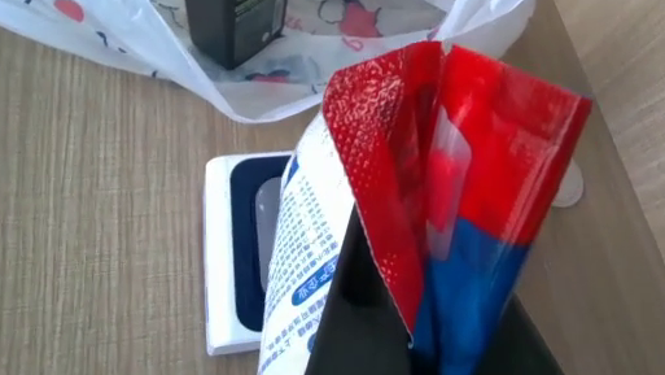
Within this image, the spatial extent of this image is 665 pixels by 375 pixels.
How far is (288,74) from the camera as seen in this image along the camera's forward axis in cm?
30.9

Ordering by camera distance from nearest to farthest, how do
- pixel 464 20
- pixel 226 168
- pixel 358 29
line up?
pixel 226 168, pixel 464 20, pixel 358 29

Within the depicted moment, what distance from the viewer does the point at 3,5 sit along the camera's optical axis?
0.834 feet

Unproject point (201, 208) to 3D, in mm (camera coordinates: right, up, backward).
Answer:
(-78, -13, -260)

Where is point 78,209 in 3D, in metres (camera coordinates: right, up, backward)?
(-0.141, -0.012, -0.245)

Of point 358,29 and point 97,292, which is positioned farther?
point 358,29

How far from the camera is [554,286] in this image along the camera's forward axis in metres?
0.30

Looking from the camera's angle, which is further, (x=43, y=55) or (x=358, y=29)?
(x=358, y=29)

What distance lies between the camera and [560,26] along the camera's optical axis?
1.303 feet

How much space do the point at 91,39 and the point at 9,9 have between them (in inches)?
1.62

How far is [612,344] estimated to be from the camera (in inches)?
11.29

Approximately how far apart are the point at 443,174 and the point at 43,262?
0.24 metres

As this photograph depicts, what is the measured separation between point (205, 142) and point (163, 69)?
0.162 feet

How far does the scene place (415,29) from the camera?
35.9 cm

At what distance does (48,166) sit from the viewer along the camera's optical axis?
251 mm

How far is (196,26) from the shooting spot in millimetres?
281

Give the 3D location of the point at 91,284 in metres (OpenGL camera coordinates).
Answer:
(-0.127, -0.052, -0.232)

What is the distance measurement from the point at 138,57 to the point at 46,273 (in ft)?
0.45

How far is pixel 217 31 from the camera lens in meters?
0.27

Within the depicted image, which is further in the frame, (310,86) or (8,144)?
(310,86)

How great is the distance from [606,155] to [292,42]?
0.28 metres

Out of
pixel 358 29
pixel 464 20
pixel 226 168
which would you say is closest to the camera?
pixel 226 168

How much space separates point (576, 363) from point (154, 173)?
305mm
